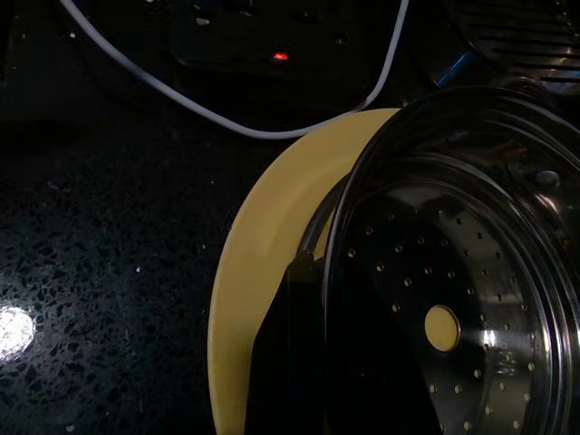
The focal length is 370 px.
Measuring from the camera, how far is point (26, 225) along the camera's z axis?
13.4cm

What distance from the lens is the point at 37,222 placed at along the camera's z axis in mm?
135

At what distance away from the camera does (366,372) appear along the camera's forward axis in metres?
0.066

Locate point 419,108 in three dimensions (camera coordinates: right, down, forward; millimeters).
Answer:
(43, -33, 118)

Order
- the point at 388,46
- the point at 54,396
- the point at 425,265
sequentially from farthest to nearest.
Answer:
the point at 388,46 → the point at 425,265 → the point at 54,396

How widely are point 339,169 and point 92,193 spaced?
0.096 m

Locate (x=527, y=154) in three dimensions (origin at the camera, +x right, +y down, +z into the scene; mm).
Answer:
(101, -23, 152)

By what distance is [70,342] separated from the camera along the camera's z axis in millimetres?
127

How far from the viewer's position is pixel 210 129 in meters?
0.166

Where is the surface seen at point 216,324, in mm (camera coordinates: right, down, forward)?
(-23, 37, 119)

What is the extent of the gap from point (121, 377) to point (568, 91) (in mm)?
281

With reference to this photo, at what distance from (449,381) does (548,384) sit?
45mm

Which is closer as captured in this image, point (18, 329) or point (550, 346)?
point (18, 329)

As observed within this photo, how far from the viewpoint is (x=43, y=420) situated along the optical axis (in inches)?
4.62

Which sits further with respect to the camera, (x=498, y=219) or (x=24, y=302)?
(x=498, y=219)

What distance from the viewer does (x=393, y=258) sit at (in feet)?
0.496

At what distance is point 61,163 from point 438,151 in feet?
0.496

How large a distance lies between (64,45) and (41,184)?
6.4cm

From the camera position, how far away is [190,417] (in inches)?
5.07

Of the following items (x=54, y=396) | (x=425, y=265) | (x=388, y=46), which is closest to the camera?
(x=54, y=396)

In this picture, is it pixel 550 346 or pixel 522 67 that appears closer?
pixel 550 346

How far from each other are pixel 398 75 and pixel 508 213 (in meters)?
0.095

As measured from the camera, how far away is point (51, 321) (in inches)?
5.00
